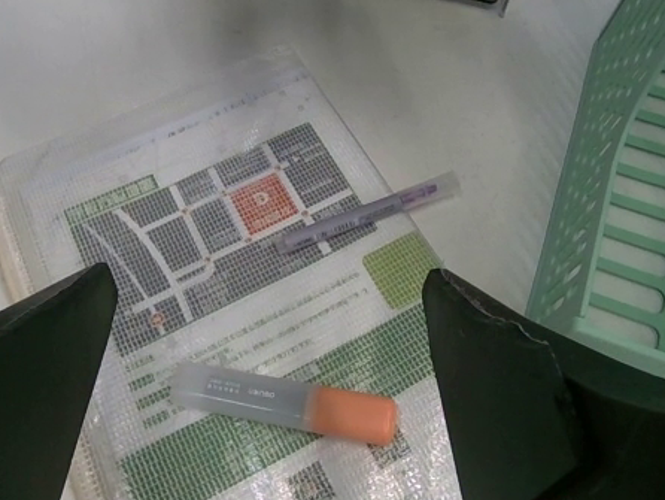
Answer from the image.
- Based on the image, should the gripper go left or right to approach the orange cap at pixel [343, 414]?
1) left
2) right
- 2)
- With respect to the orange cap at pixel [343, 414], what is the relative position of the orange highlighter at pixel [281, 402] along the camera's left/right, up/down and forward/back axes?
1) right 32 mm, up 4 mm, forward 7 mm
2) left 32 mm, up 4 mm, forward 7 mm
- 2)
